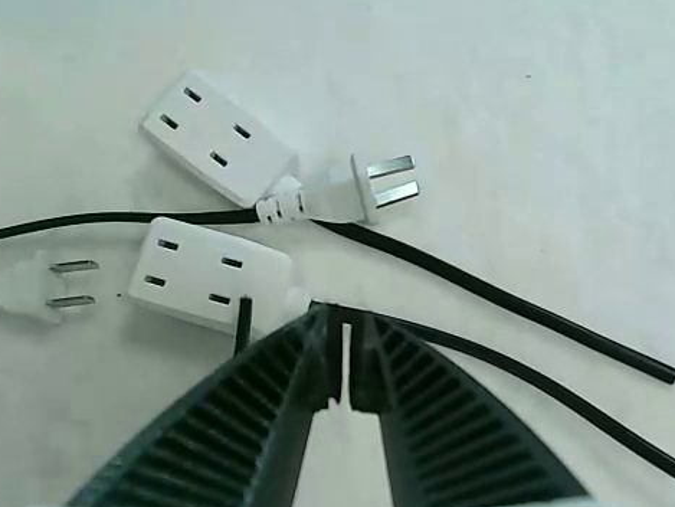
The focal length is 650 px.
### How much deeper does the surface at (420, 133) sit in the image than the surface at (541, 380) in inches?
1.3

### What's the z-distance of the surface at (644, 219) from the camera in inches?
8.3

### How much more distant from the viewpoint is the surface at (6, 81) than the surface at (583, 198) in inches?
2.0

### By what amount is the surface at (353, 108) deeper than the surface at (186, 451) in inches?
5.7

